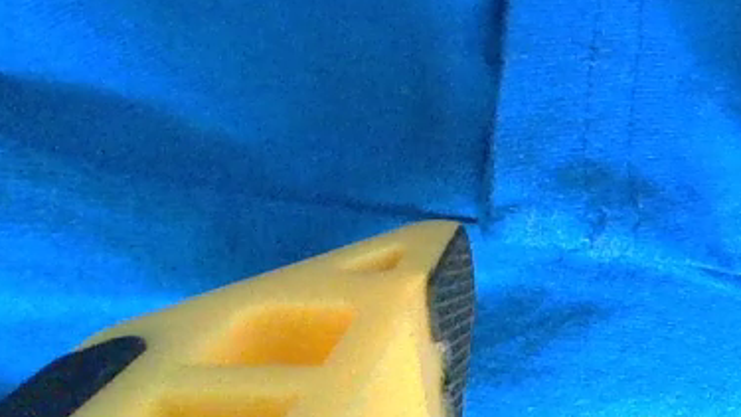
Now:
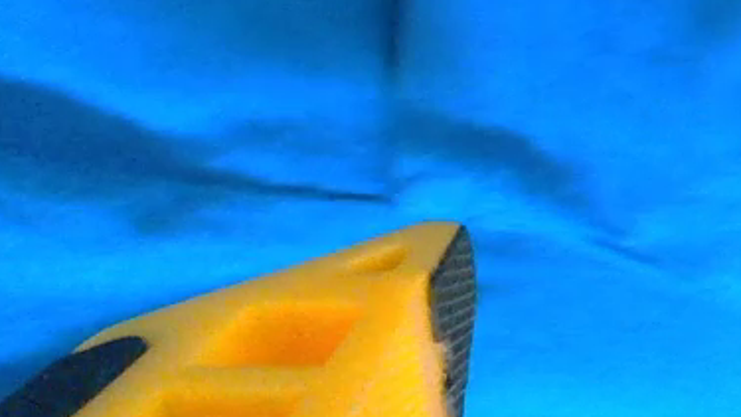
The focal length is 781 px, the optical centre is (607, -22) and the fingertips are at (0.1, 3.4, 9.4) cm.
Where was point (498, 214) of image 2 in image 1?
[597, 239]
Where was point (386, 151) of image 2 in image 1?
[485, 173]
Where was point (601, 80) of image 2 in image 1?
[707, 92]
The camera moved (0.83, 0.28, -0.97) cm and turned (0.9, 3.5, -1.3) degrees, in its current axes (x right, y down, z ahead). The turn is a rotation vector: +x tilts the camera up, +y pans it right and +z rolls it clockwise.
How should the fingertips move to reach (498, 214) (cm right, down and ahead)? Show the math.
In image 1: (597, 239)
Lens distortion: small
Corrected for the turn = (597, 239) rotated by (-0.9, -3.5, 1.3) degrees = (543, 253)
Parallax in x = 543 - 498 = 45 px
Pixels from centre = 543 - 607 = -64 px
Depth = (focal length * move right - pixels from centre * move ahead) / parallax = (781 * 0.83 - (-64) * (-0.97)) / 45 = (648.23 - 62.08) / 45 = 586.15 / 45 = 13.0 cm
Right of the camera = (x - centre x) * depth / focal length = (498 - 607) * 13.0 / 781 = -1.8 cm
Down from the camera = (y - centre y) * depth / focal length = (214 - (-22)) * 13.0 / 781 = 3.9 cm
Offset = (right, down, depth) - fingertips = (-1.8, 3.9, 13.0) - (0.1, 3.4, 9.4) = (-1.9, 0.5, 3.6) cm
Between the fingers? no
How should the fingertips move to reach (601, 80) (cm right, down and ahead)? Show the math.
In image 1: (707, 92)
Lens distortion: small
Corrected for the turn = (707, 92) rotated by (-0.9, -3.5, 1.3) degrees = (656, 106)
Parallax in x = 656 - 601 = 55 px
Pixels from centre = 656 - 607 = 49 px
Depth = (focal length * move right - pixels from centre * move ahead) / parallax = (781 * 0.83 - 49 * (-0.97)) / 55 = (648.23 - (-47.53)) / 55 = 695.76 / 55 = 12.7 cm
Right of the camera = (x - centre x) * depth / focal length = (601 - 607) * 12.7 / 781 = -0.1 cm
Down from the camera = (y - centre y) * depth / focal length = (80 - (-22)) * 12.7 / 781 = 1.7 cm
Offset = (right, down, depth) - fingertips = (-0.1, 1.7, 12.7) - (0.1, 3.4, 9.4) = (-0.2, -1.7, 3.3) cm
Between the fingers? no
